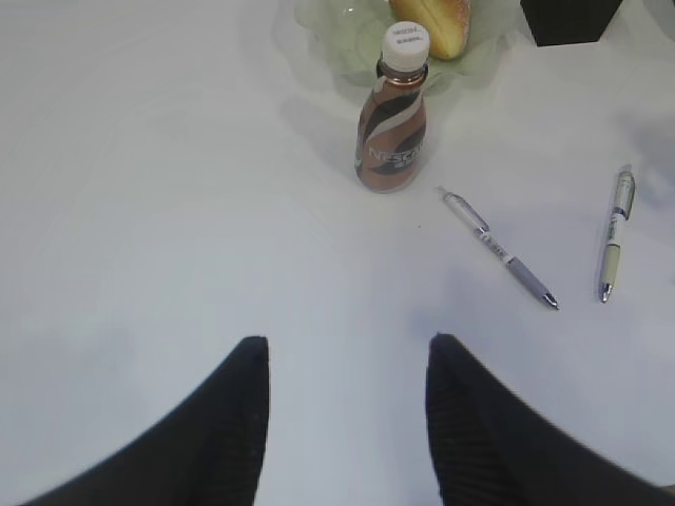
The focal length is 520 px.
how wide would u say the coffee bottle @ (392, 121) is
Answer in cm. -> About 4.6 centimetres across.
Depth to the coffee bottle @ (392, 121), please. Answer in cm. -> 39.7 centimetres or so.
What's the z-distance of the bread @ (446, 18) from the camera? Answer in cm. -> 51.3 centimetres.
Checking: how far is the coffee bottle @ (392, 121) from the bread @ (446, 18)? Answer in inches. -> 7.2 inches or so.
